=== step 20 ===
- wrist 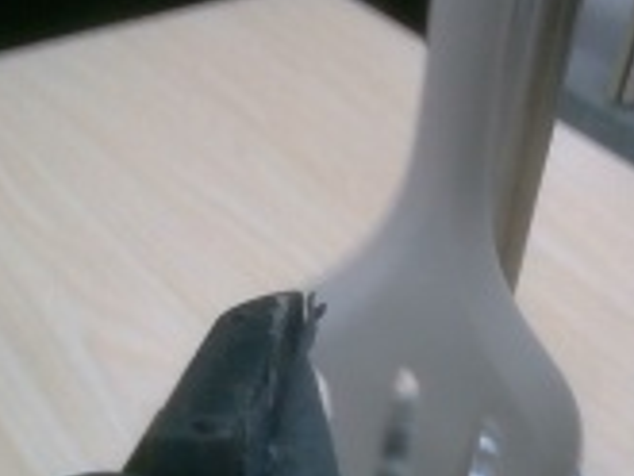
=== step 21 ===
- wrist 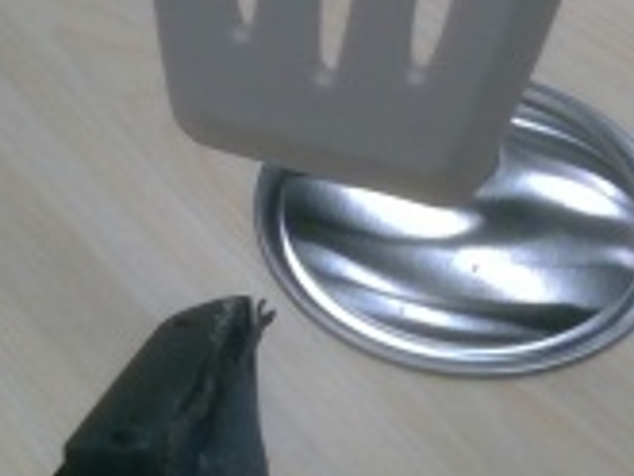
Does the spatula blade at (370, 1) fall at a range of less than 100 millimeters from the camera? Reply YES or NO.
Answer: NO.
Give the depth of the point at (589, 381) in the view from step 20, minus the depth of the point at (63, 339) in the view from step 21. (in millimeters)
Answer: 137 millimeters.
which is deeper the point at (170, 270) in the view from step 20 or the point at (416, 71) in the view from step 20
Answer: The point at (416, 71) in the view from step 20.
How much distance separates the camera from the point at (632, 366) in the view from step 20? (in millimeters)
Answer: Roughly 409 millimeters.
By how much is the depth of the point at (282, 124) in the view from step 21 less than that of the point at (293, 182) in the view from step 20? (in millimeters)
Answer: 367 millimeters.
